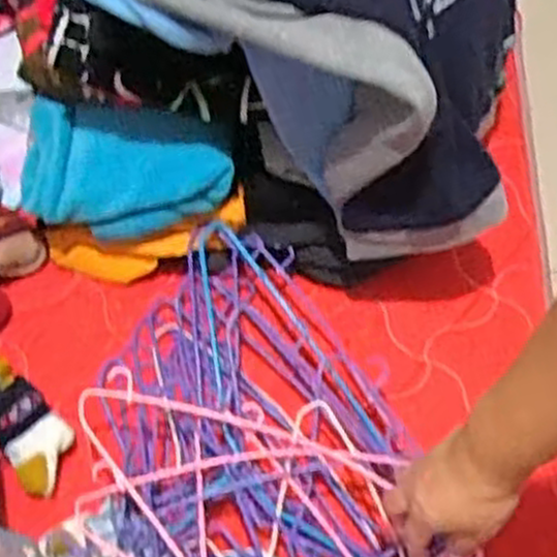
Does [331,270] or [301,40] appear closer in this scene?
[301,40]

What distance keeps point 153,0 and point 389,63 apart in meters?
0.198

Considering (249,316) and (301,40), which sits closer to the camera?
(301,40)

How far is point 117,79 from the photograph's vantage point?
0.730 meters

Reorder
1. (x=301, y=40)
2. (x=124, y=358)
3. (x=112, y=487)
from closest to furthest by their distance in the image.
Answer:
(x=301, y=40) < (x=112, y=487) < (x=124, y=358)

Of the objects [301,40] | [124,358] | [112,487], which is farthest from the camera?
[124,358]

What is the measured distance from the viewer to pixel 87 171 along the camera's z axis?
81.4 cm

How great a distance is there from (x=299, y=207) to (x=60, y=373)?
304mm

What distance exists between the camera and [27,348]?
857 mm

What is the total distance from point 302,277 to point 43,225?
0.277 meters

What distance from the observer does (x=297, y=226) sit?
0.852 m

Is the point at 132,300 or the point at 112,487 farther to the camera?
the point at 132,300

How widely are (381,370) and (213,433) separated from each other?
0.168 metres

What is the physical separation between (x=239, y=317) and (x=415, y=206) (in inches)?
8.95

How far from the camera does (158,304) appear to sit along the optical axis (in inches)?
34.45

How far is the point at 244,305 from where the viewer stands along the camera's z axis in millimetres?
876

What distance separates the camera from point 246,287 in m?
0.884

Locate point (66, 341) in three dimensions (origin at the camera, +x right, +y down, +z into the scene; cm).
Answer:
(-22.5, 6.7, 86.3)

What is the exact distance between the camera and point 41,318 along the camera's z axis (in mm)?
865

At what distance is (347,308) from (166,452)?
24.0 centimetres

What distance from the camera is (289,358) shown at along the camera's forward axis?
2.813ft

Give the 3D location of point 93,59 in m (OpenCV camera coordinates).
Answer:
(-0.164, -0.195, 0.710)

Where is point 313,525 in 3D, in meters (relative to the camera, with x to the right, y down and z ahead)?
(0.030, 0.226, 0.785)
